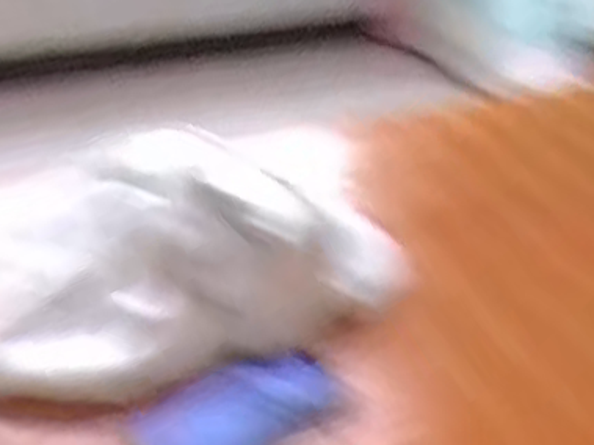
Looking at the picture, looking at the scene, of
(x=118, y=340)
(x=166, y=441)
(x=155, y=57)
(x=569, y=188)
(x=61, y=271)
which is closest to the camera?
(x=166, y=441)

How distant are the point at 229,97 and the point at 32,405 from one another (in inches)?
66.96

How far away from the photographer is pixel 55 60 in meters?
2.28

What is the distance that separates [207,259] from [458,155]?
1.228 feet

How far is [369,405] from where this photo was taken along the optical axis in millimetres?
707

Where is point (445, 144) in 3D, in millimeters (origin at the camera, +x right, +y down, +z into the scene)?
(179, -93, 1039)

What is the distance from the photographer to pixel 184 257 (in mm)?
793

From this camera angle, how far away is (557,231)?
3.159 ft

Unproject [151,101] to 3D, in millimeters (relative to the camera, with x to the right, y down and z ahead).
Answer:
(-334, -279, 2035)

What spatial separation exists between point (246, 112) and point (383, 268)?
4.929 ft

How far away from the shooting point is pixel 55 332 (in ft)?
2.41

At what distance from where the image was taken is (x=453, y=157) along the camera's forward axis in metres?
1.03

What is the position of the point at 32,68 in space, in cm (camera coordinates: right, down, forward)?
(-65.9, -38.5, 222.9)

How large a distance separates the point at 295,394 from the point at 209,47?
174.4cm

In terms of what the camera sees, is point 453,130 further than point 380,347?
Yes

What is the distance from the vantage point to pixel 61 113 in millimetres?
2129

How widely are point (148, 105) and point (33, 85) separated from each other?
405 millimetres

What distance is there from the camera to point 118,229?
2.674 feet

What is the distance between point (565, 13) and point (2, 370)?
169.3cm

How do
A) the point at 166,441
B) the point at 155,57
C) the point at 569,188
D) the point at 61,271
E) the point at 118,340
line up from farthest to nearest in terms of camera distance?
the point at 155,57 → the point at 569,188 → the point at 61,271 → the point at 118,340 → the point at 166,441

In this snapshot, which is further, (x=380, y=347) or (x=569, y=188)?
(x=569, y=188)

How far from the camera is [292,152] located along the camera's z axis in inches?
51.26
